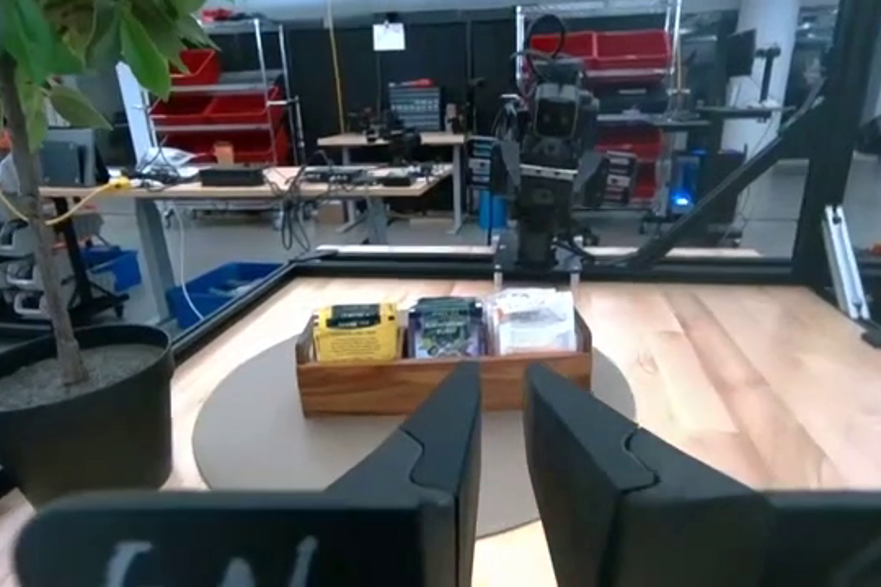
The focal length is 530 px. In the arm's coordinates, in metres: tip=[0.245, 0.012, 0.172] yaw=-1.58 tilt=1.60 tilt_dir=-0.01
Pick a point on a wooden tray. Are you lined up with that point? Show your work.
Wooden tray: pixel (343, 388)
Where the gripper would land if lowered straight down: below the picture
Error right in the picture ≈ -0.106 m
Error up in the picture ≈ 0.294 m
Picture right, in the arm's axes = (cos(yaw), sin(yaw)) = (cos(-1.58), sin(-1.58)) = (-0.009, -1.000)
Picture up, in the arm's axes = (-sin(yaw), cos(yaw)) = (1.000, -0.009)
Move = error right · picture right + error up · picture up = -0.106 · (-0.009, -1.000) + 0.294 · (1.000, -0.009) = (0.295, 0.103) m
Goal = tip + move = (0.245, 0.012) + (0.295, 0.103) = (0.540, 0.115) m
Length of the move = √(0.295² + 0.103²) = 0.312 m
Lined up (within 0.02 m)? 0.312 ≥ 0.02, so no
